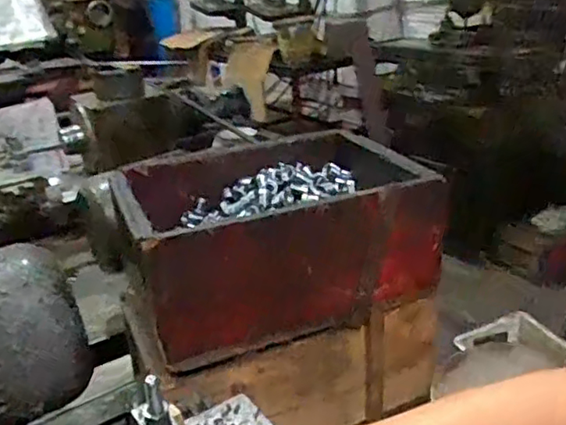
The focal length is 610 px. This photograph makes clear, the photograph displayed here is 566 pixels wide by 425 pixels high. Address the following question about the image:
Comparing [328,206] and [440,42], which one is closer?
[328,206]

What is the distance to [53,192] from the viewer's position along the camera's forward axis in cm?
128.1

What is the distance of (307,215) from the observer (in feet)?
2.087

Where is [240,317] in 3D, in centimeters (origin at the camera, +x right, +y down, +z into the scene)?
(-4.6, 11.2, 64.9)

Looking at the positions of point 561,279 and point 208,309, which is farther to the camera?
point 561,279

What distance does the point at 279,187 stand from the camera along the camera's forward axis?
31.16 inches

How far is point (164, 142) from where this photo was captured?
139.7cm

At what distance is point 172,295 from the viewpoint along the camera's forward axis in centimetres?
61.0

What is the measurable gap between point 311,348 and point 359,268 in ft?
0.359

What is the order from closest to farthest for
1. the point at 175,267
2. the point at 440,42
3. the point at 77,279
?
the point at 175,267 → the point at 77,279 → the point at 440,42

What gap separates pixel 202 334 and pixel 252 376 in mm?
87

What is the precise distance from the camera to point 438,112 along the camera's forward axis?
2769mm

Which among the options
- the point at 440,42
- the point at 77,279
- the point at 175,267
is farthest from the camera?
the point at 440,42

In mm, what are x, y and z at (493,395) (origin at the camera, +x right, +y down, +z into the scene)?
(123, 107, 358)

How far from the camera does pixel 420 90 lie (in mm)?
2570

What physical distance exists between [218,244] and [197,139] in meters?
0.833

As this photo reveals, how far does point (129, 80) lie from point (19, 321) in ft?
2.673

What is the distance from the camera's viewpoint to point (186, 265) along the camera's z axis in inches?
23.70

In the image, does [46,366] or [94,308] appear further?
[94,308]

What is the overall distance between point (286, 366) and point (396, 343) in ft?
0.493

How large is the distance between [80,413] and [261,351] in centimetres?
34.0

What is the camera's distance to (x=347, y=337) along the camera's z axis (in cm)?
72.7

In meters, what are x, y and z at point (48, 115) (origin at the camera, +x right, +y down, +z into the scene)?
(-1.050, -0.436, 2.732)
